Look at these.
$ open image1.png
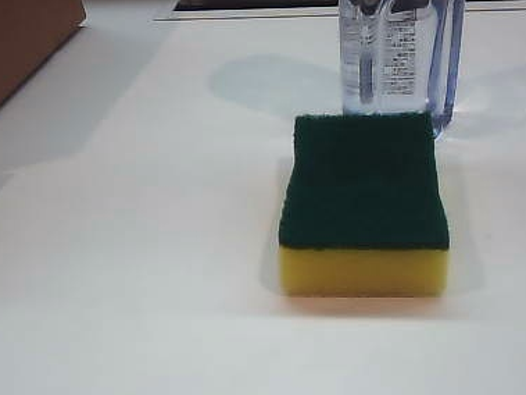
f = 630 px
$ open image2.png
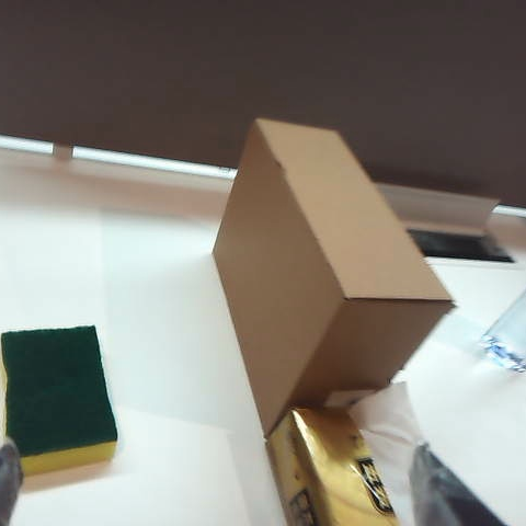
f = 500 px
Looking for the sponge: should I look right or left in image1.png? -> Right
